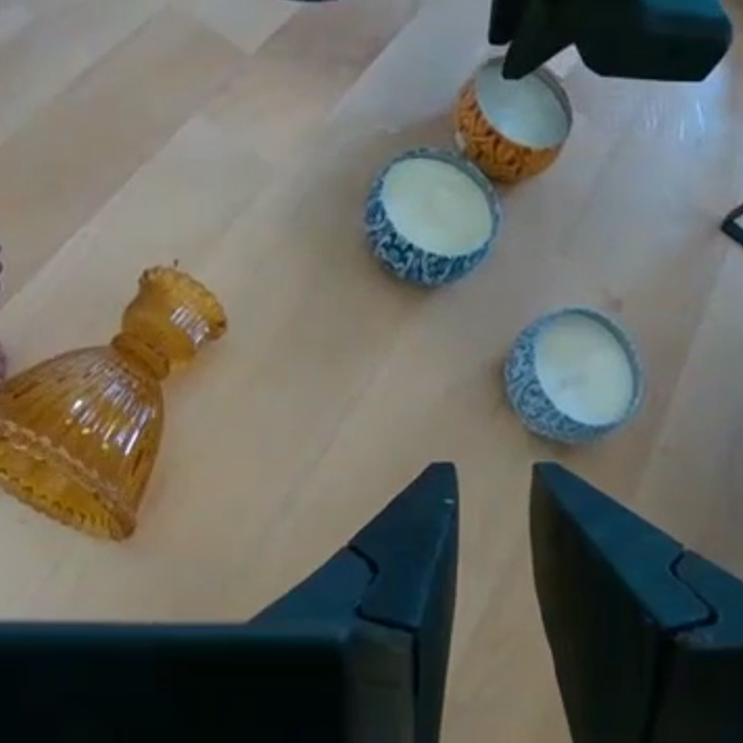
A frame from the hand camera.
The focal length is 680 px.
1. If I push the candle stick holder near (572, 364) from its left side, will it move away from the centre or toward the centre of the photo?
away from the centre
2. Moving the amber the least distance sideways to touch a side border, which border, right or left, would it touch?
left
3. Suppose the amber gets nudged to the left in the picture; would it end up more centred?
no
